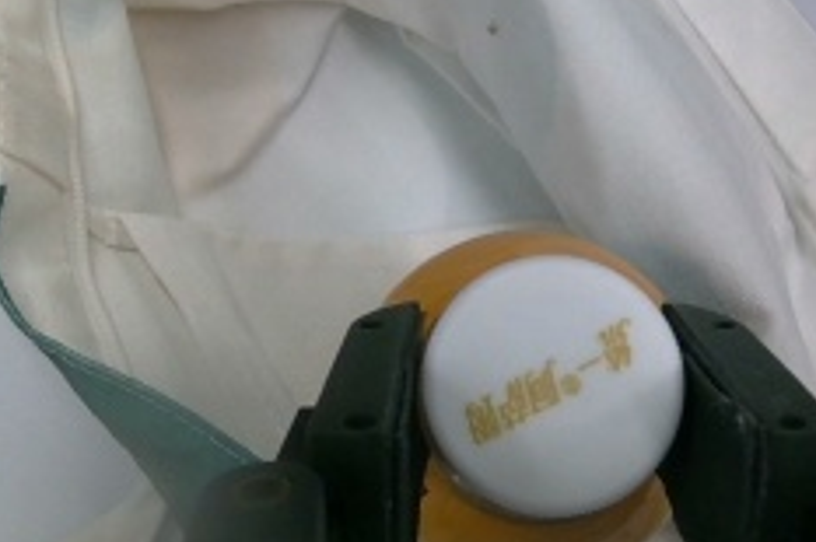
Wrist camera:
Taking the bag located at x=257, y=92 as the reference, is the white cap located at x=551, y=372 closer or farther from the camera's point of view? closer
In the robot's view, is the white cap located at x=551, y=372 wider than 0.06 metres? no
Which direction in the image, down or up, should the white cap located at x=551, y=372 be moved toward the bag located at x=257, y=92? up
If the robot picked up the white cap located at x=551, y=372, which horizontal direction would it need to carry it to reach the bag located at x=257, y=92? left
